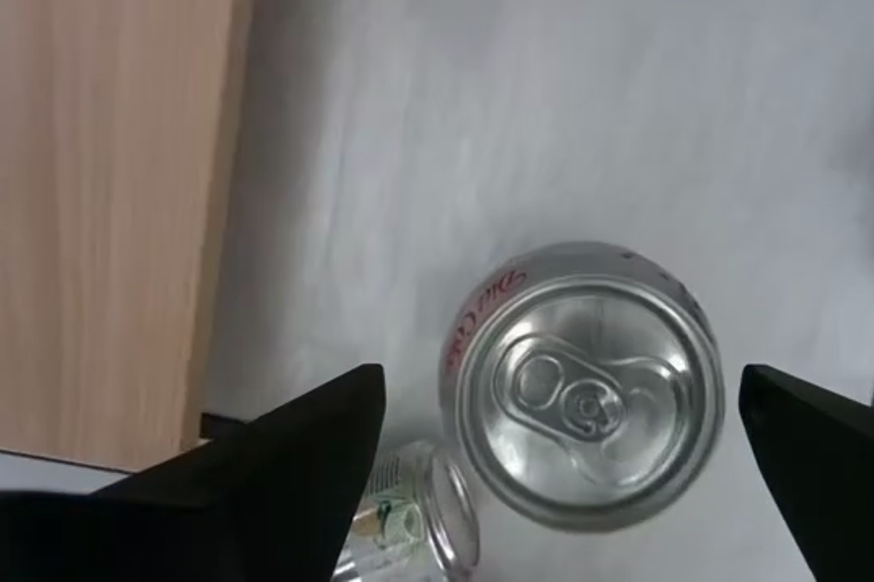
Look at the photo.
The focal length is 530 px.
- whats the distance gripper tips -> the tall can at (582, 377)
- 0.6 cm
